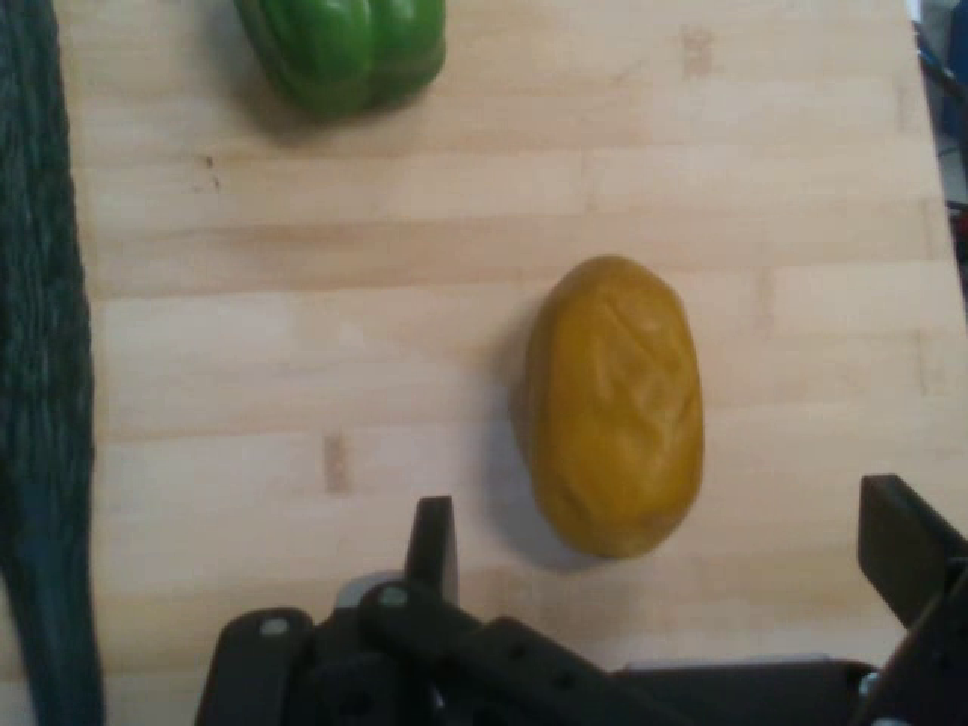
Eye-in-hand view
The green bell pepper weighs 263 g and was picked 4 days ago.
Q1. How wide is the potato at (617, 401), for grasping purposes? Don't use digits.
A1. Two inches

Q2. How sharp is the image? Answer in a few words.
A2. Somewhat soft and slightly blurry.

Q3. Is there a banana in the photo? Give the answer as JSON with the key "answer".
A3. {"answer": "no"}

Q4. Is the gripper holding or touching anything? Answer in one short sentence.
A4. The gripper is open and isn't holding anything.

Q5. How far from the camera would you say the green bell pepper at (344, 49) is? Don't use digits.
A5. Eleven inches

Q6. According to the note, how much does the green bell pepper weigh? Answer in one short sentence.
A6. The green bell pepper weighs 263 g.

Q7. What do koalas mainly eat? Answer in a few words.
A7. Eucalyptus leaves.

